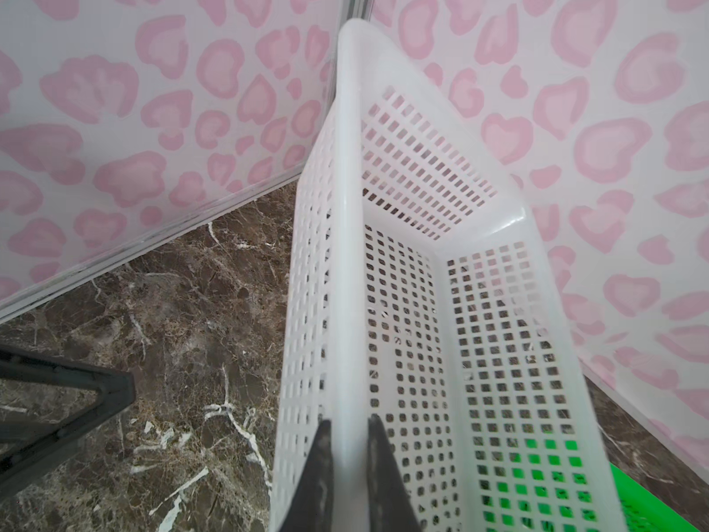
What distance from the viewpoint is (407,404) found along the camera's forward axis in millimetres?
215

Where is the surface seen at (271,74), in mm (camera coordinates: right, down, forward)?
(-129, -277, 458)

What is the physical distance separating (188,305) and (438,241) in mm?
326

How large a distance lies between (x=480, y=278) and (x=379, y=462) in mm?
237

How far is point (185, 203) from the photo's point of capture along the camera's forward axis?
0.498m

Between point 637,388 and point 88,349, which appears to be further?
point 637,388

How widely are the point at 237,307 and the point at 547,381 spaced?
0.355 m

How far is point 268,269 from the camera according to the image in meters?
0.446

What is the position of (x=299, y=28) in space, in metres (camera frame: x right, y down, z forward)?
(-0.083, -0.331, 0.442)

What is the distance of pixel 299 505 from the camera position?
0.062 m

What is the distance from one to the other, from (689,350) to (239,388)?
586 millimetres

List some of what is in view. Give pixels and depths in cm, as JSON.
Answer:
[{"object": "white basket", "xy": [407, 286], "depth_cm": 26.4}]

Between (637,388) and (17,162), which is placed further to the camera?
(637,388)

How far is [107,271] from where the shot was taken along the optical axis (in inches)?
15.27

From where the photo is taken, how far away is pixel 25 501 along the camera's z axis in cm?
26.3

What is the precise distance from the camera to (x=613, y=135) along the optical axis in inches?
14.07

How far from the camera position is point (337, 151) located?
119 millimetres

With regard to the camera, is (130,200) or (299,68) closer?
(130,200)
